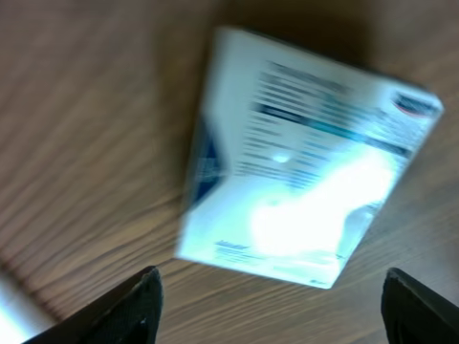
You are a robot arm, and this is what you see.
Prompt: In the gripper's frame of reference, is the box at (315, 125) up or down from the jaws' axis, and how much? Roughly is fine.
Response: 4 cm up.

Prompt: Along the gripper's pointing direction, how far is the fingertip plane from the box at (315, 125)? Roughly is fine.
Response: Around 4 cm.

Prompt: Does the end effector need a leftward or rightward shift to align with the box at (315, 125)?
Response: Right.

